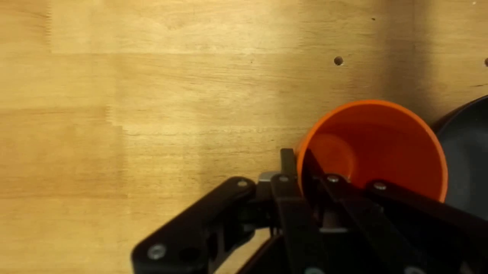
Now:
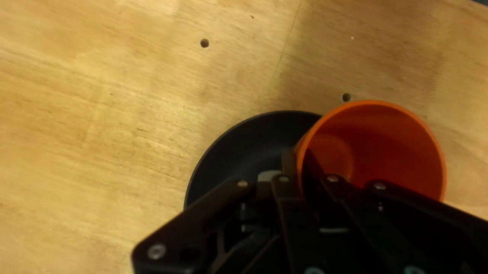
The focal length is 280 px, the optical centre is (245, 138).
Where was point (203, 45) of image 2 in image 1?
[337, 63]
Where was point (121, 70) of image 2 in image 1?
[273, 114]
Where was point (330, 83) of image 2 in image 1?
[469, 54]
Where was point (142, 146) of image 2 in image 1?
hidden
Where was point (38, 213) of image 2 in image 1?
out of view
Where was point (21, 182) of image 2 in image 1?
hidden
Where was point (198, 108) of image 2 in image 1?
hidden
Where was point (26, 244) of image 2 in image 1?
out of view
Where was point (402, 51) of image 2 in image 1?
out of view
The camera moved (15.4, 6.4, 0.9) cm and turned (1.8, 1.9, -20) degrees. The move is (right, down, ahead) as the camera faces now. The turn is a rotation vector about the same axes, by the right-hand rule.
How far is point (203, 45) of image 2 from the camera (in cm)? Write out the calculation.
Same point in image 1: (337, 63)
Lens distortion: small
With the camera's turn undone = (337, 63) rotated by (-1.8, -1.9, 20) degrees = (345, 107)
Disparity in x = 345 - 203 = 142 px
Pixels from centre = 345 - 245 = 100 px
Depth = (focal length * move right - pixels from centre * move ahead) / disparity = (280 * 15.4 - 100 * 0.9) / 142 = (4312 - 90) / 142 = 4222 / 142 = 29.7 cm
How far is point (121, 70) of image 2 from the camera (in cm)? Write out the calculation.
Same point in image 1: (273, 114)
Lens distortion: small
With the camera's turn undone = (273, 114) rotated by (-1.8, -1.9, 20) degrees = (269, 132)
Disparity in x = 269 - 121 = 148 px
Pixels from centre = 269 - 245 = 24 px
Depth = (focal length * move right - pixels from centre * move ahead) / disparity = (280 * 15.4 - 24 * 0.9) / 148 = (4312 - 21.6) / 148 = 4290.4 / 148 = 29.0 cm
